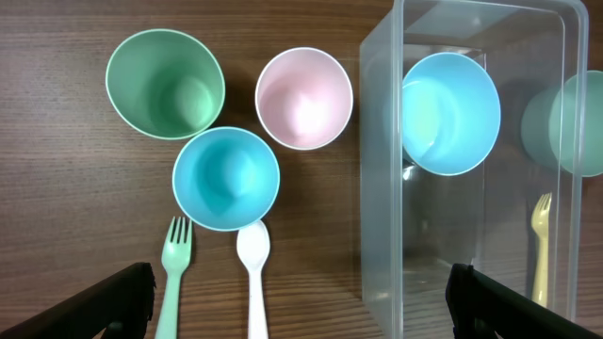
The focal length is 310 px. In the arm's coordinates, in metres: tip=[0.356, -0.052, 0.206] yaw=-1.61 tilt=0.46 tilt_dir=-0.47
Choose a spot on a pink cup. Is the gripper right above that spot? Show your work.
Pink cup: at (304, 95)
Spot straight below the gripper: (263, 207)
Gap right in the image ≈ 0.047 m
Gap up in the image ≈ 0.101 m
Image right, in the arm's axes = (cos(yaw), sin(yaw)) = (cos(-1.61), sin(-1.61)) = (-0.039, -0.999)
Image up, in the arm's axes = (-sin(yaw), cos(yaw)) = (0.999, -0.039)
Move = gap right × image right + gap up × image up = 0.047 × (-0.039, -0.999) + 0.101 × (0.999, -0.039) = (0.099, -0.051) m
Target = tip + move = (0.356, -0.052) + (0.099, -0.051) = (0.455, -0.103) m
Length of the move = √(0.099² + (-0.051)²) = 0.111 m
Lined up (within 0.02 m)? 0.111 ≥ 0.02, so no
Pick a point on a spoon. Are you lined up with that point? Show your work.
Spoon: at (252, 238)
Spot straight below the gripper: (263, 207)
Gap right in the image ≈ -0.004 m
Gap up in the image ≈ -0.043 m
Image right, in the arm's axes = (cos(yaw), sin(yaw)) = (cos(-1.61), sin(-1.61)) = (-0.039, -0.999)
Image up, in the arm's axes = (-sin(yaw), cos(yaw)) = (0.999, -0.039)
Move = gap right × image right + gap up × image up = -0.004 × (-0.039, -0.999) + (-0.043) × (0.999, -0.039) = (-0.043, 0.006) m
Target = tip + move = (0.356, -0.052) + (-0.043, 0.006) = (0.313, -0.046) m
Length of the move = √((-0.043)² + 0.006²) = 0.043 m
Lined up (within 0.02 m)? 0.043 ≥ 0.02, so no
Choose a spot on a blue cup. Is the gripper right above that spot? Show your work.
Blue cup: at (227, 173)
Spot straight below the gripper: (263, 207)
Gap right in the image ≈ -0.029 m
Gap up in the image ≈ 0.022 m
Image right, in the arm's axes = (cos(yaw), sin(yaw)) = (cos(-1.61), sin(-1.61)) = (-0.039, -0.999)
Image up, in the arm's axes = (-sin(yaw), cos(yaw)) = (0.999, -0.039)
Move = gap right × image right + gap up × image up = -0.029 × (-0.039, -0.999) + 0.022 × (0.999, -0.039) = (0.023, 0.028) m
Target = tip + move = (0.356, -0.052) + (0.023, 0.028) = (0.379, -0.024) m
Length of the move = √(0.023² + 0.028²) = 0.036 m
Lined up (within 0.02 m)? 0.036 ≥ 0.02, so no
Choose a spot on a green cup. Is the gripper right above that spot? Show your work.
Green cup: at (164, 81)
Spot straight below the gripper: (263, 207)
Gap right in the image ≈ -0.084 m
Gap up in the image ≈ 0.106 m
Image right, in the arm's axes = (cos(yaw), sin(yaw)) = (cos(-1.61), sin(-1.61)) = (-0.039, -0.999)
Image up, in the arm's axes = (-sin(yaw), cos(yaw)) = (0.999, -0.039)
Move = gap right × image right + gap up × image up = -0.084 × (-0.039, -0.999) + 0.106 × (0.999, -0.039) = (0.109, 0.080) m
Target = tip + move = (0.356, -0.052) + (0.109, 0.080) = (0.465, 0.028) m
Length of the move = √(0.109² + 0.080²) = 0.135 m
Lined up (within 0.02 m)? 0.135 ≥ 0.02, so no
